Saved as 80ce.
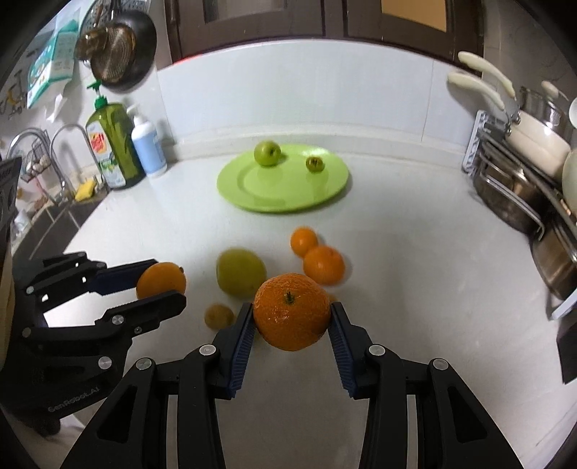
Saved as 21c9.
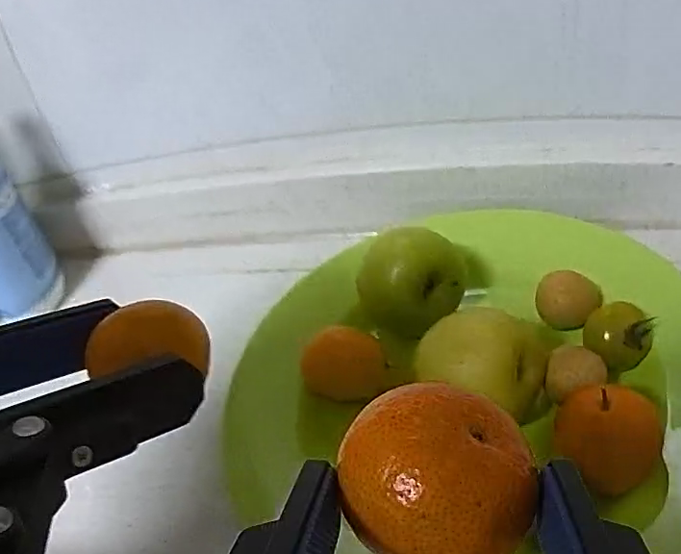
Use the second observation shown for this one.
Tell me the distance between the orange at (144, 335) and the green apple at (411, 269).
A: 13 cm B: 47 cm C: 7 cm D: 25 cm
A

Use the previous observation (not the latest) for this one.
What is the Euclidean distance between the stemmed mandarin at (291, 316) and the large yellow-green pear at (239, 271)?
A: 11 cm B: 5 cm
A

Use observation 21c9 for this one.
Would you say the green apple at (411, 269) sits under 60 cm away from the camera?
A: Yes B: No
A

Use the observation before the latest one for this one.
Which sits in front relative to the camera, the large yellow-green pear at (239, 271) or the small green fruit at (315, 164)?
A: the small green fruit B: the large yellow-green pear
B

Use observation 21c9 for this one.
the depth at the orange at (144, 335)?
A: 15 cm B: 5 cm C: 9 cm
A

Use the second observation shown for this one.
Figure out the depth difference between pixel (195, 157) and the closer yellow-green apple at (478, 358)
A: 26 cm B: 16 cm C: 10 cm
B

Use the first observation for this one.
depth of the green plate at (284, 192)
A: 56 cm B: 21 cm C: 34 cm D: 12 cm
C

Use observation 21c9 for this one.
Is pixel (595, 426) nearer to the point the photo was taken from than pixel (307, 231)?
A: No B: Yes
B

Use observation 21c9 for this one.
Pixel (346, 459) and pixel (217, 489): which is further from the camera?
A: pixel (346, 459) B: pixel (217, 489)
B

